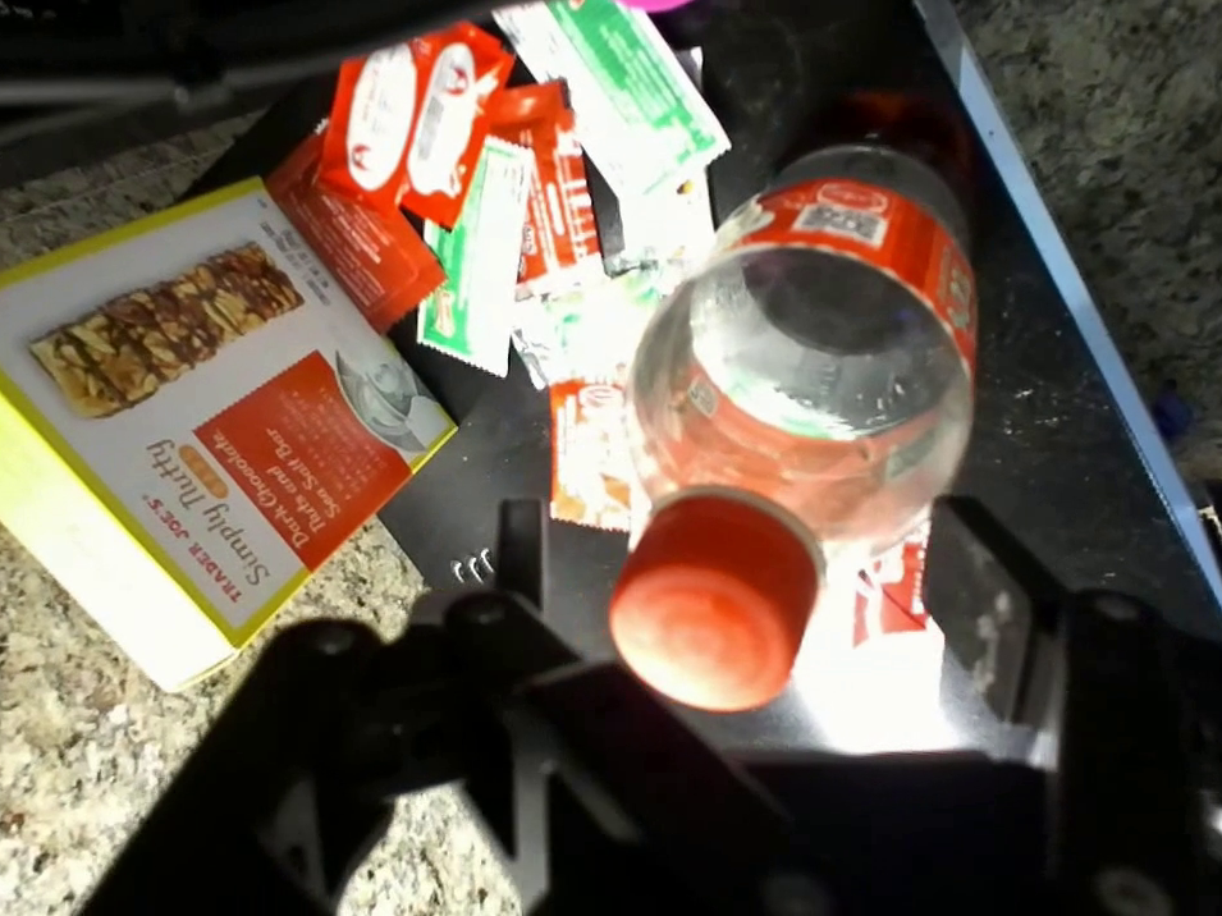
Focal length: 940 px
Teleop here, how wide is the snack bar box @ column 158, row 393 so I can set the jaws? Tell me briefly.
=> Around 0.159m across.
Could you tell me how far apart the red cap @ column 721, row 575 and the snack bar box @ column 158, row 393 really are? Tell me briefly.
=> They're about 0.241m apart.
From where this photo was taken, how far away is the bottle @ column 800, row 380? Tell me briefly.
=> The bottle @ column 800, row 380 sits about 0.169m away.
